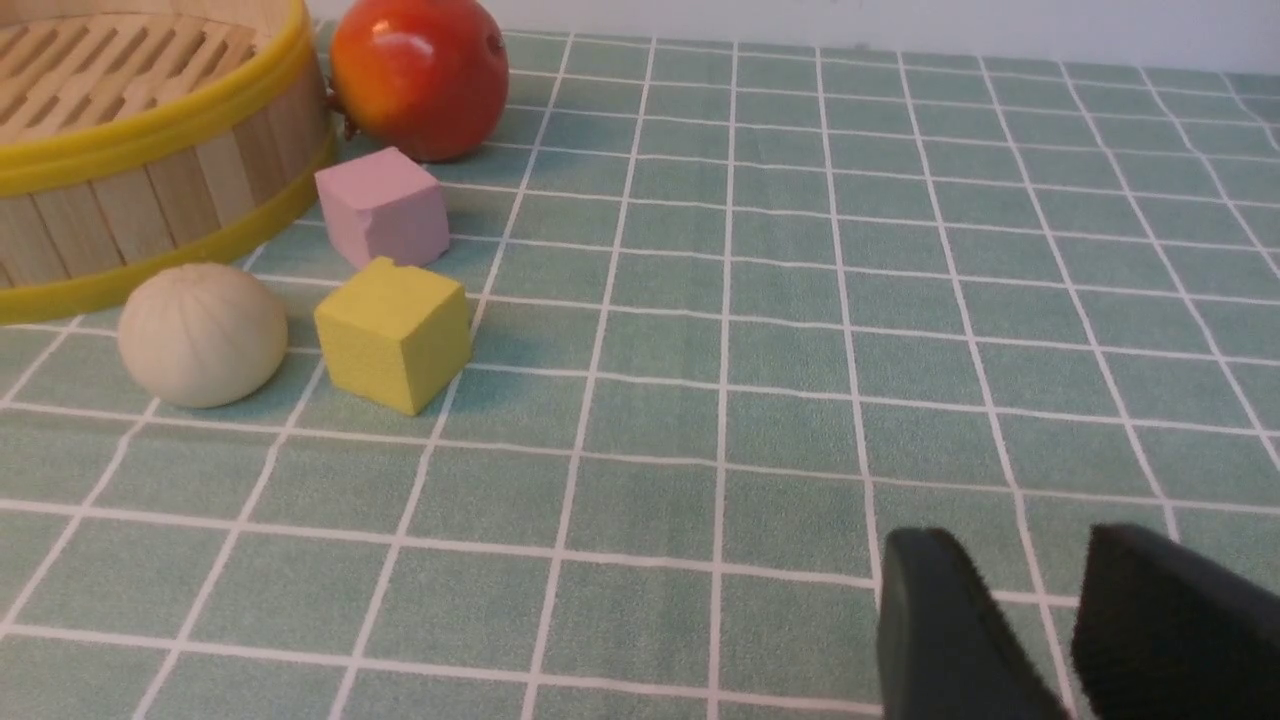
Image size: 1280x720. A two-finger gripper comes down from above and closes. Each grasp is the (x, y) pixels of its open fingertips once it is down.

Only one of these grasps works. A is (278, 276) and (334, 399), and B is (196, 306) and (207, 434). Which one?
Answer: B

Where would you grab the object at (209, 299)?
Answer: [[96, 397], [284, 294]]

